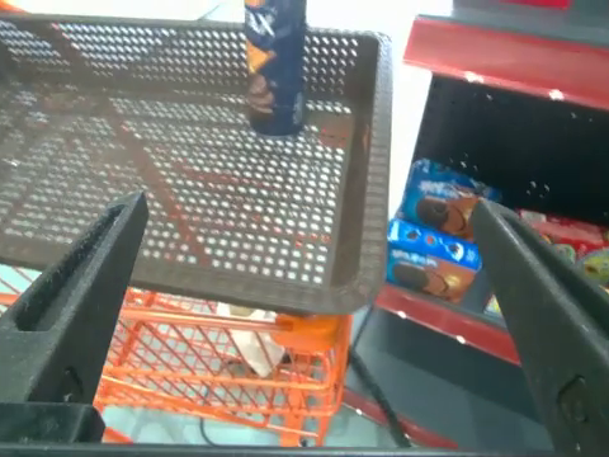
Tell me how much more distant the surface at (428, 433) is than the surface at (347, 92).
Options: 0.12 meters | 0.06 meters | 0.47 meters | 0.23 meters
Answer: 0.47 meters
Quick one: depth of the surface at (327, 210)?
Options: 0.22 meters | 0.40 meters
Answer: 0.40 meters
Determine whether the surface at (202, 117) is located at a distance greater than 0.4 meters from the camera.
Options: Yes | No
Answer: Yes
